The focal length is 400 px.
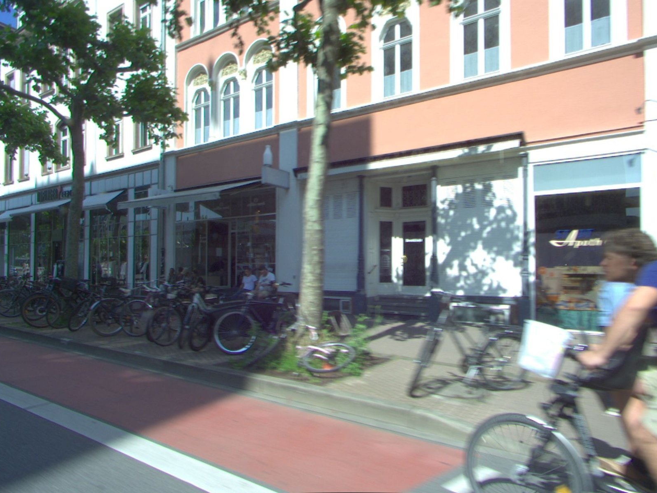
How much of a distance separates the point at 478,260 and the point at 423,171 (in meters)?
2.67

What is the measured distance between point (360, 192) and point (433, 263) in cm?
288

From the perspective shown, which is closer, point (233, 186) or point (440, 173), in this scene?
point (440, 173)

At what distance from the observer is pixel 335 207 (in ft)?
39.8

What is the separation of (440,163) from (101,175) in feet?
51.5

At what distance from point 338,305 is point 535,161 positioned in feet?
21.2

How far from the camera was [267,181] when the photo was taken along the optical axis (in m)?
11.9

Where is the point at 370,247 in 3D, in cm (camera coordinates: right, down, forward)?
(123, 2, 1159)

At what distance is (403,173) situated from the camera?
10870mm

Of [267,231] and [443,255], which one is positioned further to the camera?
[267,231]

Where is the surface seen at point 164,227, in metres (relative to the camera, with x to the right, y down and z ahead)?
(-6.41, -0.72, 16.22)

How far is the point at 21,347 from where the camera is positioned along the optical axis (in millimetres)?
7769

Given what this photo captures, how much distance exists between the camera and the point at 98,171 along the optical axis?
19.5 meters

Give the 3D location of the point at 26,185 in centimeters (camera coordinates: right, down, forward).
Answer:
(-1702, -328, 2376)

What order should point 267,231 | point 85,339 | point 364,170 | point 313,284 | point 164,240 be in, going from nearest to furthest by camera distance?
point 313,284 < point 85,339 < point 364,170 < point 164,240 < point 267,231

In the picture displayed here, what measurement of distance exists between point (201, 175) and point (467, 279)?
10.3 m

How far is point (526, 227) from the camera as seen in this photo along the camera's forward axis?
8869 millimetres

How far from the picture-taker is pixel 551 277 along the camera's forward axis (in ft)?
28.8

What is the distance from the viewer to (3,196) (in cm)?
2497

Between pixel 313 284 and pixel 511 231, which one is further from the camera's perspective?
pixel 511 231

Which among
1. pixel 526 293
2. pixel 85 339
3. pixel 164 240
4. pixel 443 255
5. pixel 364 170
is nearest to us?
pixel 85 339

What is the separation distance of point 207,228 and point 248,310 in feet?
29.0

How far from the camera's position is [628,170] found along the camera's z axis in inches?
309
